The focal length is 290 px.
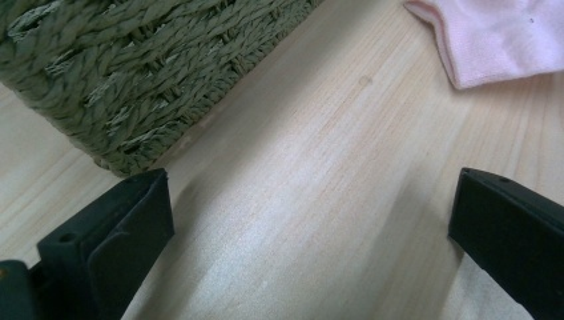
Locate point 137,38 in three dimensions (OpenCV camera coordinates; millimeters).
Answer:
(-39, -33, 78)

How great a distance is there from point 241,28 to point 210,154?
49 mm

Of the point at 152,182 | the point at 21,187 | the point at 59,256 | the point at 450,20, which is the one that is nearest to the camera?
the point at 59,256

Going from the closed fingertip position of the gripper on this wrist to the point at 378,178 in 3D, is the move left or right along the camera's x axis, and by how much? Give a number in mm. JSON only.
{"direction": "right", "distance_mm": 26}

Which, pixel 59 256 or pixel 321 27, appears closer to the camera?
pixel 59 256

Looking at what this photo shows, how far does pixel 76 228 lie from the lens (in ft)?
0.18

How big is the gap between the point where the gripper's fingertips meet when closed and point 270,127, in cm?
2.5

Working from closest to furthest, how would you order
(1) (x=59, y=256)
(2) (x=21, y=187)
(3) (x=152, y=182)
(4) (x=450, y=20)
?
(1) (x=59, y=256)
(3) (x=152, y=182)
(2) (x=21, y=187)
(4) (x=450, y=20)

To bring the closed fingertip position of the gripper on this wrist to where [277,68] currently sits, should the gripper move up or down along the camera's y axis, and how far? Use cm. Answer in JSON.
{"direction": "up", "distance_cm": 4.8}

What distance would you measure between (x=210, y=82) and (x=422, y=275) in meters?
0.10

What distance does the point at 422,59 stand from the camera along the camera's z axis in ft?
0.44

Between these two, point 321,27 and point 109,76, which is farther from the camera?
point 321,27

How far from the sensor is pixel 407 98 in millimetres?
123

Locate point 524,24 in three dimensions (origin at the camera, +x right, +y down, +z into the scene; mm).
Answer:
(100, -56, 119)

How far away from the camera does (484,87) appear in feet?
0.41

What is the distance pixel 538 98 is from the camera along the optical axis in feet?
0.41

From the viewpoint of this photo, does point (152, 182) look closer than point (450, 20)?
Yes

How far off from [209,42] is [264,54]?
0.112 ft

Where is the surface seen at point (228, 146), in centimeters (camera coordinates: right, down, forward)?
(-2.1, -0.5, 11.1)

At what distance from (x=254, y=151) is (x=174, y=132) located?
3.1 centimetres

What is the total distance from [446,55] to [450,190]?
66 millimetres

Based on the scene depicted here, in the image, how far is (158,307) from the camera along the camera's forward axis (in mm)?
87

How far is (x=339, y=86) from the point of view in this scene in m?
0.12

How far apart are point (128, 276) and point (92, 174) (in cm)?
5.8

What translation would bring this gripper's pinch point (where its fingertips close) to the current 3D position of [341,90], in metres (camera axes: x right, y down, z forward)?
(0.016, -0.038, 0.010)

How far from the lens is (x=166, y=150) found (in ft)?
0.36

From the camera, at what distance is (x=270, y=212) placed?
10.0 centimetres
